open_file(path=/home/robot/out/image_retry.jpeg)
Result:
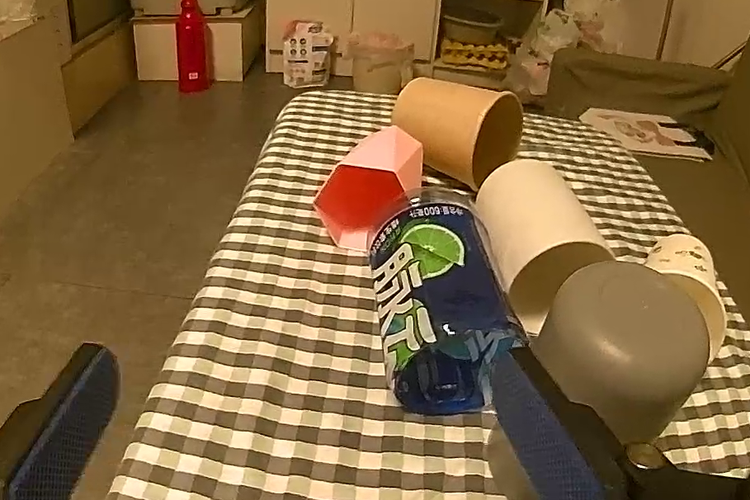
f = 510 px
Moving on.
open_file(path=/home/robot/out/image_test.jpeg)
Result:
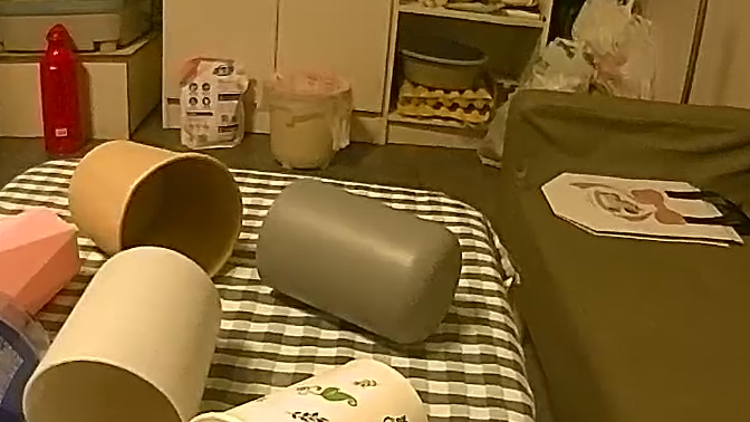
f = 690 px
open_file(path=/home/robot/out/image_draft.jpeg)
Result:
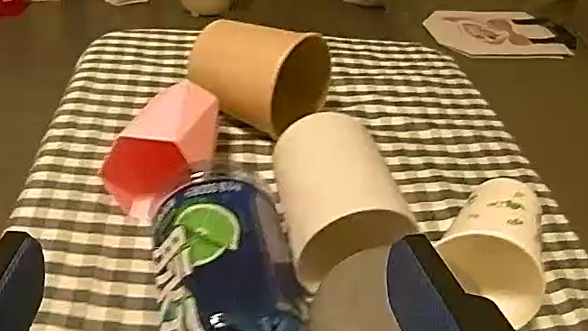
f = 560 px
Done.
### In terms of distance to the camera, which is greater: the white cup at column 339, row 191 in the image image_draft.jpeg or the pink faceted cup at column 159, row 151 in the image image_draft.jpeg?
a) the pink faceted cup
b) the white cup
a) the pink faceted cup

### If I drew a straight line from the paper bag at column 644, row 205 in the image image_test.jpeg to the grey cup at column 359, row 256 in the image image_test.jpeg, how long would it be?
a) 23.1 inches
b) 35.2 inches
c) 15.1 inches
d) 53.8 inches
b) 35.2 inches

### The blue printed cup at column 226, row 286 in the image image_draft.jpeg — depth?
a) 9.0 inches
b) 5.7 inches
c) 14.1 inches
a) 9.0 inches

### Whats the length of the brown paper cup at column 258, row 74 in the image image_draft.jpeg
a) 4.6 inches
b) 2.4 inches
a) 4.6 inches

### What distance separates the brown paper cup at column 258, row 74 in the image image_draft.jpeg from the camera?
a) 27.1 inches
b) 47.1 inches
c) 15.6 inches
c) 15.6 inches

